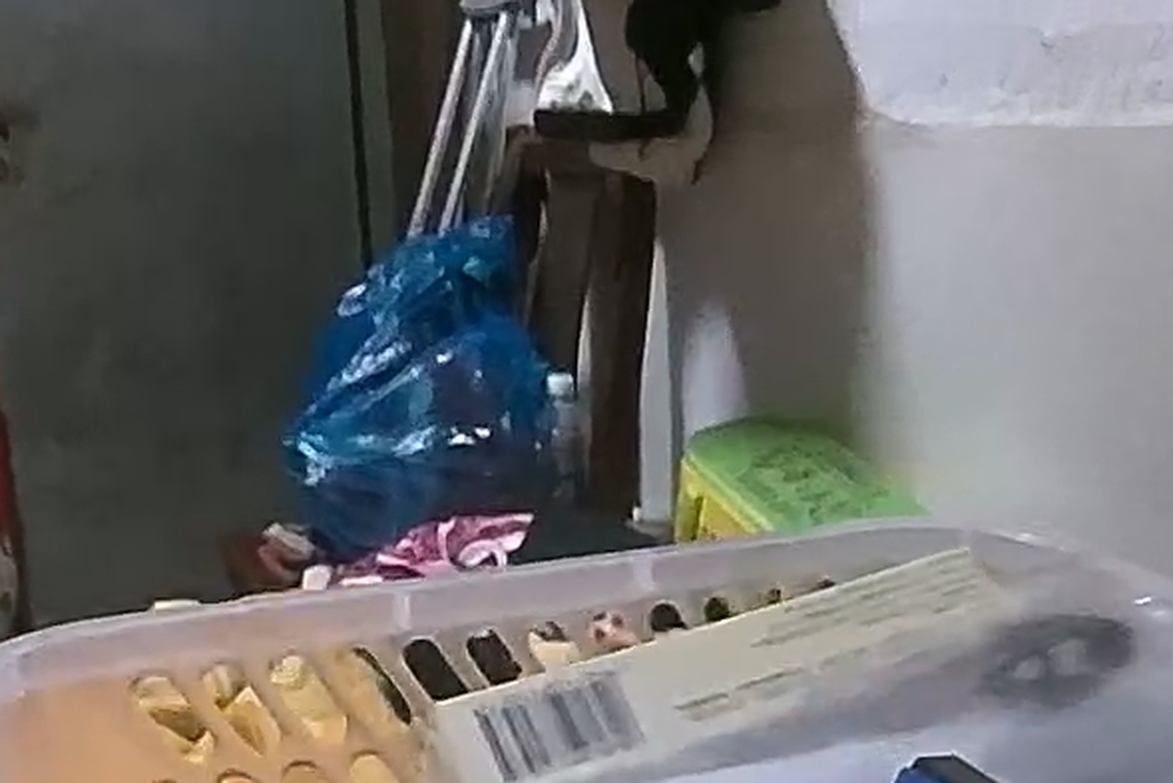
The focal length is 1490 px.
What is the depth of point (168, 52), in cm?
264.4
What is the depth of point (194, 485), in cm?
278.2
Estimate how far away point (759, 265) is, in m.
1.532
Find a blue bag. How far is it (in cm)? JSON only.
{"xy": [427, 409], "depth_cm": 167.4}
